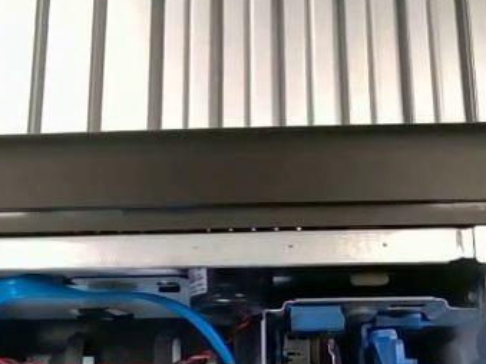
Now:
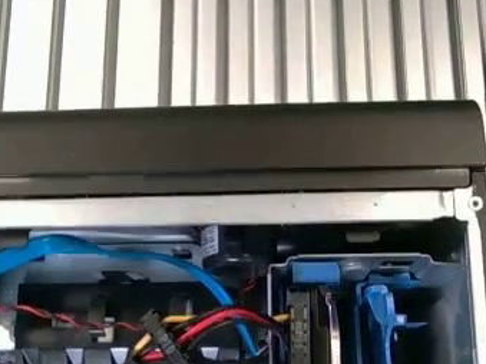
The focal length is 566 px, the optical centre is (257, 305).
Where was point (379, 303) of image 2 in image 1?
[387, 348]
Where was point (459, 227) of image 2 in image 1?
[479, 269]
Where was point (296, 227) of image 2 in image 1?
[295, 268]
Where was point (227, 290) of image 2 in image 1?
[217, 329]
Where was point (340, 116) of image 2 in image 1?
[346, 142]
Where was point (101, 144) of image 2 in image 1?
[71, 174]
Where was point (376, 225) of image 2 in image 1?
[385, 267]
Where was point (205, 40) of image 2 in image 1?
[198, 46]
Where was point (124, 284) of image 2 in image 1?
[104, 320]
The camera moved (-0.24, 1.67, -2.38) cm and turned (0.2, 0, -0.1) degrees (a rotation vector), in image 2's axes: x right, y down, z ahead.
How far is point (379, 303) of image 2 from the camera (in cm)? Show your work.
Same point in image 1: (387, 348)
Lens distortion: small
Corrected for the turn = (387, 348) rotated by (-0.2, 0, 0.1) degrees = (387, 350)
Parallax in y = 350 - 303 = 47 px
Pixels from centre = 350 - 305 = 45 px
Depth = (focal length * move down - pixels from centre * move ahead) / parallax = (566 * 1.67 - 45 * (-2.38)) / 47 = (945.22 - (-107.1)) / 47 = 1052.32 / 47 = 22.4 cm
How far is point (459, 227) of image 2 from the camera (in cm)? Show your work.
Same point in image 1: (479, 269)
Lens distortion: small
Corrected for the turn = (479, 269) rotated by (-0.2, 0, 0.1) degrees = (479, 271)
Parallax in y = 271 - 227 = 44 px
Pixels from centre = 271 - 305 = -34 px
Depth = (focal length * move down - pixels from centre * move ahead) / parallax = (566 * 1.67 - (-34) * (-2.38)) / 44 = (945.22 - 80.92) / 44 = 864.3 / 44 = 19.6 cm
